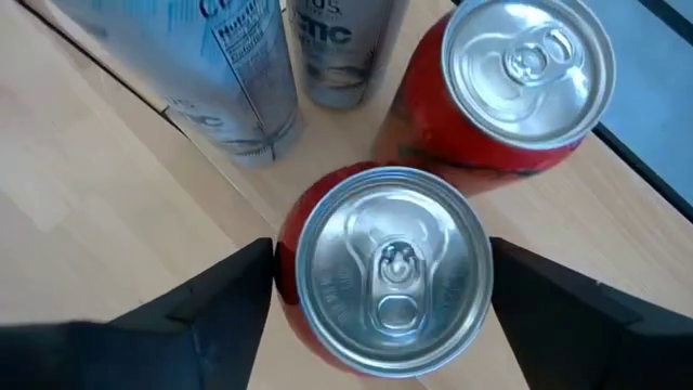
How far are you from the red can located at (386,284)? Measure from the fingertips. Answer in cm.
2.3 centimetres
